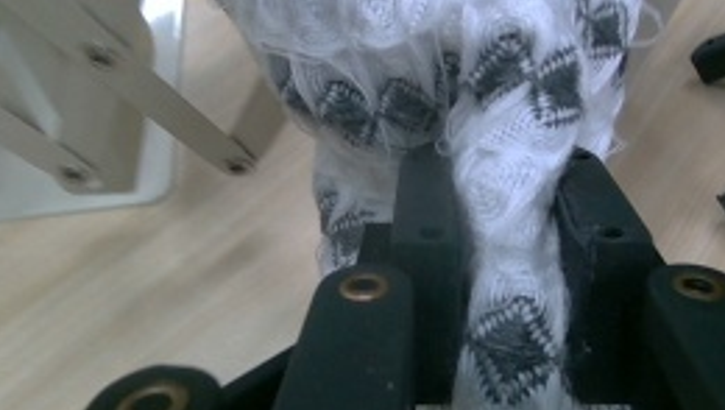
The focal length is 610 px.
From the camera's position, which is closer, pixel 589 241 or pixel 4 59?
pixel 589 241

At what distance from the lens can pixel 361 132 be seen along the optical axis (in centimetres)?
10.2

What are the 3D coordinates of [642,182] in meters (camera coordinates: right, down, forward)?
(0.125, -0.010, 0.257)

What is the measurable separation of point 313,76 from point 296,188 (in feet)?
0.529

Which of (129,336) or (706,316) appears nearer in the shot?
(706,316)

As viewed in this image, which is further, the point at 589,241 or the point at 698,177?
the point at 698,177

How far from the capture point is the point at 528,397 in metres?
0.077

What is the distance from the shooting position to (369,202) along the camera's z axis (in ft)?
0.396

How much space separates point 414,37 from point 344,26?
0.011m

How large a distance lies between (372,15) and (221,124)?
0.641 ft

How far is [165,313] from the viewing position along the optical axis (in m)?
0.231

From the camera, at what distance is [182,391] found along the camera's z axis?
6.2 cm

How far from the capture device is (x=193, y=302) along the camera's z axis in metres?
0.233

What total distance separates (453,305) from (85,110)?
15.2 centimetres

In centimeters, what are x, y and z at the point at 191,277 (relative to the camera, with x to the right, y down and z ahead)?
(-6.3, 2.6, 23.8)

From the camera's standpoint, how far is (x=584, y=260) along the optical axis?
0.246ft

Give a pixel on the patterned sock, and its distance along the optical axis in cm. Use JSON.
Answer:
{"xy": [444, 29], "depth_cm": 8.7}

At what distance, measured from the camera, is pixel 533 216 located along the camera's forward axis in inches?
3.28
